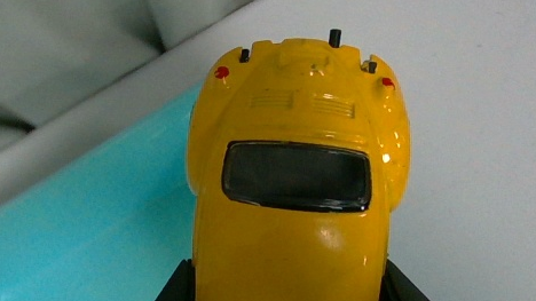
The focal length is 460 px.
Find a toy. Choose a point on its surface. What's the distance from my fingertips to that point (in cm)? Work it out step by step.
Where the fingertips would meet: pixel (275, 265), depth ≈ 10.2 cm
Toy: pixel (298, 142), depth ≈ 8.1 cm
Forward = object depth - fingertip depth = 8.1 - 10.2 = -2.1 cm
Right of the fingertips ≈ 0.2 cm
Down from the fingertips ≈ -2.6 cm
Total distance = sqrt(forward^2 + right^2 + down^2) = sqrt((-2.1)^2 + 0.2^2 + (-2.6)^2) = 3.3 cm
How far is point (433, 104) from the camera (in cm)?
33.7
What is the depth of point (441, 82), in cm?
34.1
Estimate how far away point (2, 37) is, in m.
0.248
